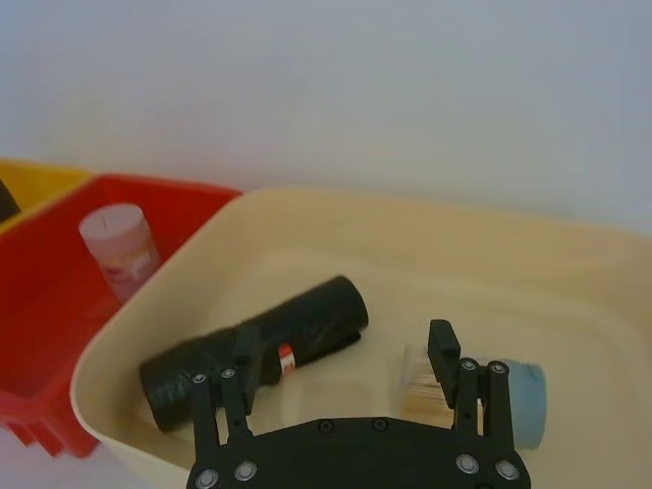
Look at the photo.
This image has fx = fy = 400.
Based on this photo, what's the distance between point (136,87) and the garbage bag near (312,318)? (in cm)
33.2 centimeters

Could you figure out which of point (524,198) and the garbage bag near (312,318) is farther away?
point (524,198)

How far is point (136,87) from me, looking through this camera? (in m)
0.432 meters

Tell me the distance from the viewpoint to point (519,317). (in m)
0.321 meters

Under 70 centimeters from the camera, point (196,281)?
yes

